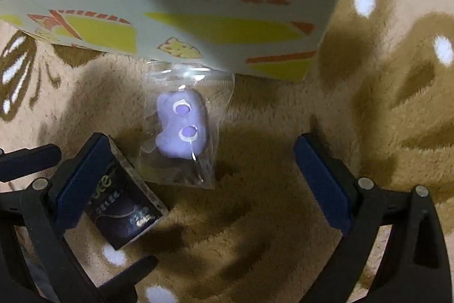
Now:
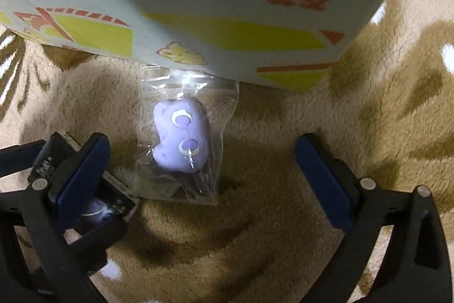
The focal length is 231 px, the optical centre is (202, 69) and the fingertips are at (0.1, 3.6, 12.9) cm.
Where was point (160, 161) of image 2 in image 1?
[162, 148]
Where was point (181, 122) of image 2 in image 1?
[181, 111]
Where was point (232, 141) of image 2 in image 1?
[227, 129]
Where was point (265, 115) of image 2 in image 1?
[259, 104]
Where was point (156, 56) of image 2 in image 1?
[158, 51]
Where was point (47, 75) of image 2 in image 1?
[58, 73]
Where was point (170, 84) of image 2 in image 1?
[172, 77]
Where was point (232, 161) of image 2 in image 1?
[228, 147]
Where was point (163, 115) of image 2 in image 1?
[165, 105]
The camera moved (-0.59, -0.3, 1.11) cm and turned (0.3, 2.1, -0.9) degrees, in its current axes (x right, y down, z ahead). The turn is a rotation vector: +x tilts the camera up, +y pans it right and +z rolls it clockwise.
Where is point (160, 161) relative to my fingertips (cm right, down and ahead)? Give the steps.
Same point in image 1: (162, 148)
Lens distortion: too large to triangulate
Depth ≈ 11.3 cm
Right of the camera ≈ -2.2 cm
Down from the camera ≈ 4.8 cm
Offset = (right, down, depth) - fingertips = (-2.2, 4.8, 11.3) - (0.1, 3.6, 12.9) = (-2.3, 1.2, -1.6) cm
Would closing now pinch that exact spot? maybe
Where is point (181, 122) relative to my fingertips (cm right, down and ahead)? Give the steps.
Same point in image 1: (181, 111)
Lens distortion: small
Corrected for the turn = (181, 111) rotated by (-0.3, -2.1, 0.9) degrees = (172, 112)
Disparity in y = 112 - 122 = -10 px
Pixels from centre = 112 - 69 = 43 px
Depth = (focal length × move down - pixels from centre × move ahead) / disparity = (231 × (-0.3) - 43 × 1.11) / (-10) = (-69.3 - 47.73) / (-10) = -117.03 / (-10) = 11.7 cm
Right of the camera = (x - centre x) × depth / focal length = (181 - 202) × 11.7 / 231 = -1.1 cm
Down from the camera = (y - centre y) × depth / focal length = (122 - 69) × 11.7 / 231 = 2.7 cm
Offset = (right, down, depth) - fingertips = (-1.1, 2.7, 11.7) - (0.1, 3.6, 12.9) = (-1.2, -0.9, -1.2) cm
Would closing now pinch that exact spot? maybe
